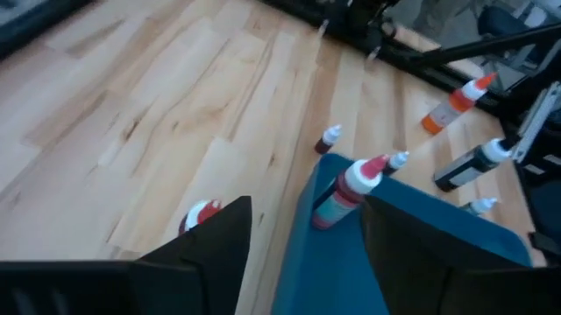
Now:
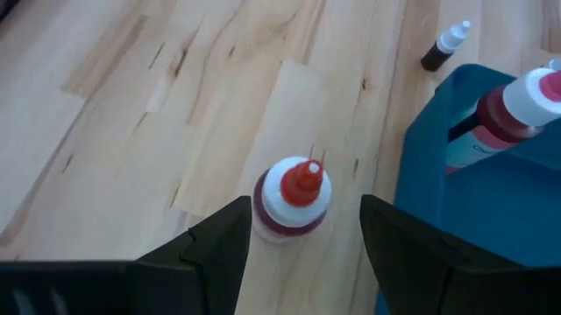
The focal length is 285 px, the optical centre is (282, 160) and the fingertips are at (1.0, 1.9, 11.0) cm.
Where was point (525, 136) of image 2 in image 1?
[359, 200]
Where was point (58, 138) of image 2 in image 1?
[9, 179]
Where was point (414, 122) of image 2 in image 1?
[303, 188]
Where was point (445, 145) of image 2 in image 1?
[318, 204]
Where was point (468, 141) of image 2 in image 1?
[332, 201]
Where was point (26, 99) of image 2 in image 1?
out of view
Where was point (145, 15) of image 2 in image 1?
[109, 90]
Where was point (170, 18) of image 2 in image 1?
[130, 95]
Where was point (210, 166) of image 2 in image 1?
[145, 211]
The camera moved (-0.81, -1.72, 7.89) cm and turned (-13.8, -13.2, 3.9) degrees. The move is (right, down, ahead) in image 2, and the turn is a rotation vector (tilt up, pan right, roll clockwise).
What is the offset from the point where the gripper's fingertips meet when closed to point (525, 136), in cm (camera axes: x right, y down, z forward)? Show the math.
In image 1: (359, 200)
Lens distortion: small
With the camera's turn undone = (359, 200) rotated by (13.8, 13.2, -3.9) degrees = (436, 123)
Disparity in x = 436 - 525 = -89 px
Pixels from centre = 436 - 282 = 154 px
Depth = (focal length × move right - pixels from centre × move ahead) / disparity = (285 × (-0.81) - 154 × 7.89) / (-89) = (-230.85 - 1215.06) / (-89) = -1445.91 / (-89) = 16.2 cm
Right of the camera ≈ 14.0 cm
Down from the camera ≈ -1.4 cm
From the fingertips = (right, down, depth) - fingertips = (14.0, -1.4, 16.2) - (1.0, 1.9, 11.0) = (13.0, -3.3, 5.2) cm
Would the fingertips close on that exact spot? no
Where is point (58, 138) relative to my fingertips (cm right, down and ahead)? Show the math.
In image 1: (9, 179)
Lens distortion: small
With the camera's turn undone = (9, 179) rotated by (13.8, 13.2, -3.9) degrees = (112, 126)
Disparity in x = 112 - 58 = 54 px
Pixels from centre = 112 - 282 = -170 px
Depth = (focal length × move right - pixels from centre × move ahead) / disparity = (285 × (-0.81) - (-170) × 7.89) / 54 = (-230.85 - (-1341.3)) / 54 = 1110.45 / 54 = 20.6 cm
Right of the camera ≈ -16.5 cm
Down from the camera ≈ -1.6 cm
From the fingertips = (right, down, depth) - fingertips = (-16.5, -1.6, 20.6) - (1.0, 1.9, 11.0) = (-17.5, -3.5, 9.6) cm
Would the fingertips close on that exact spot? no
